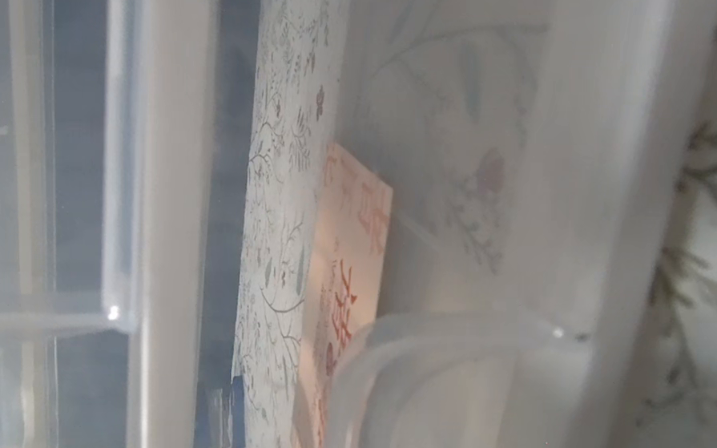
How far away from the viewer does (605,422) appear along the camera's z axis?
9.6 centimetres

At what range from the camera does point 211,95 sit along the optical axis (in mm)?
69

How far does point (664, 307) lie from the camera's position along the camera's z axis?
0.088 meters

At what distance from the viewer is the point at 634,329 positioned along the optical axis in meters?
0.092

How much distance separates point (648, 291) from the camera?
91 mm

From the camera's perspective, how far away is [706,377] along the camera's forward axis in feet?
0.266
